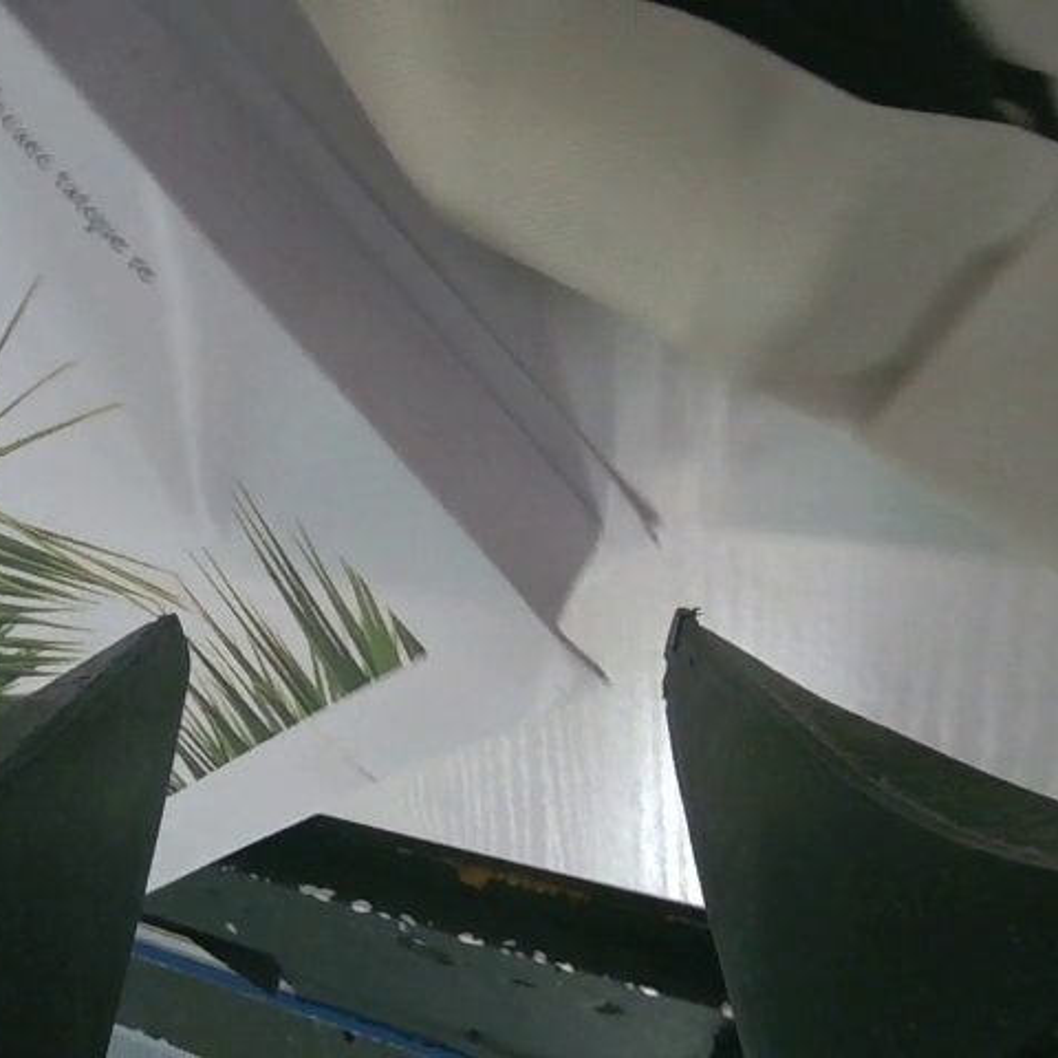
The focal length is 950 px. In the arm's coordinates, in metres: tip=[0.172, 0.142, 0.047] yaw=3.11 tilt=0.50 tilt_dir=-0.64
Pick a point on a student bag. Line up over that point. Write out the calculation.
Student bag: at (1034, 331)
Spot straight below the gripper: (427, 631)
Gap right in the image ≈ 0.074 m
Gap up in the image ≈ 0.048 m
Image right, in the arm's axes = (cos(yaw), sin(yaw)) = (cos(3.11), sin(3.11)) = (-1.000, 0.032)
Image up, in the arm's axes = (-sin(yaw), cos(yaw)) = (-0.032, -1.000)
Move = gap right * image right + gap up * image up = 0.074 * (-1.000, 0.032) + 0.048 * (-0.032, -1.000) = (-0.076, -0.046) m
Target = tip + move = (0.172, 0.142) + (-0.076, -0.046) = (0.096, 0.096) m
Length of the move = sqrt((-0.076)^2 + (-0.046)^2) = 0.089 m
Lined up to begin with (within 0.02 m)? 0.089 >= 0.02, so no
